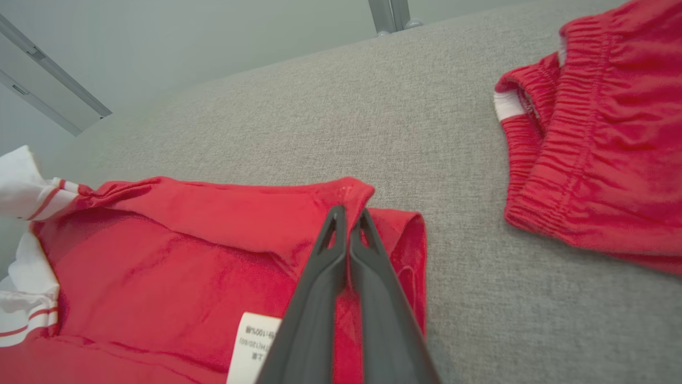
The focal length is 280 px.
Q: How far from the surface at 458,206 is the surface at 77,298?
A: About 25.8 centimeters.
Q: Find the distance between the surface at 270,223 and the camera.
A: About 15.0 centimeters.
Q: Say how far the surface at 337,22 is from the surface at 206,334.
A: About 55.8 centimeters.
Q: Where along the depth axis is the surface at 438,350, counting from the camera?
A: About 10.7 centimeters.
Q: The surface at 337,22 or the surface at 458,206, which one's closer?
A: The surface at 458,206.
